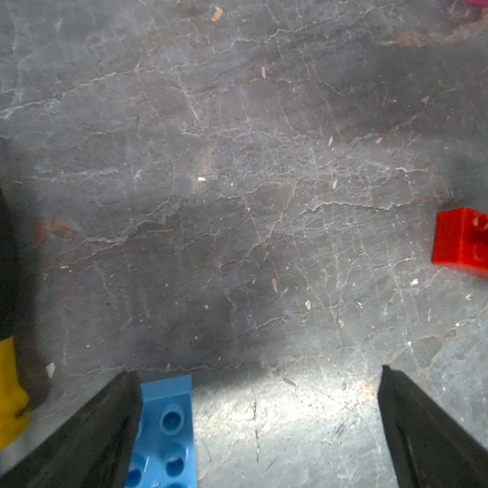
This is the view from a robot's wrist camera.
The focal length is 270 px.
Operator: Left/right offset of the blue brick at (163,465) with respect to the end effector? Answer in centimetres. Use a full sentence.
Robot: The lateral shift required before the jaws line up with the blue brick at (163,465) is 3.7 centimeters to the left.
Operator: Estimate the vertical offset, in the gripper frame, from the end-effector axis to the blue brick at (163,465). Answer in centimetres. Use a full sentence.
Robot: The gripper's vertical error to the blue brick at (163,465), expressed in its own frame, is 3.8 centimeters down.
Operator: Could you estimate how far the blue brick at (163,465) is from the camera? Answer in centimetres. Use a full sentence.
Robot: The distance between the camera and the blue brick at (163,465) comes out to 11.0 centimeters.
